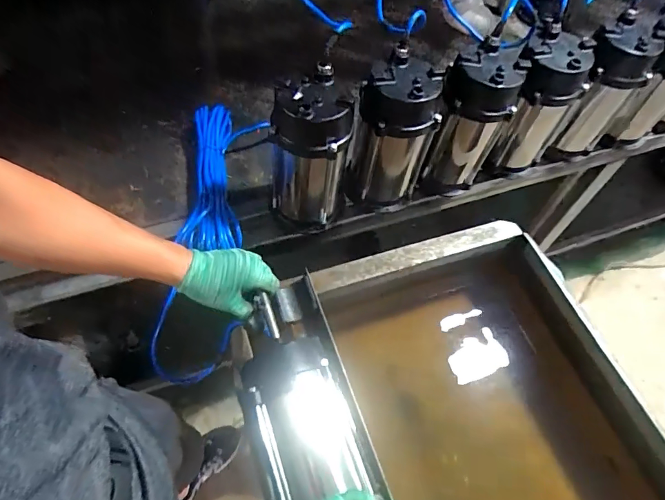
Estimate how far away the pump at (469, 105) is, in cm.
78.9
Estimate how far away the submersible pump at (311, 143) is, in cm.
71.2
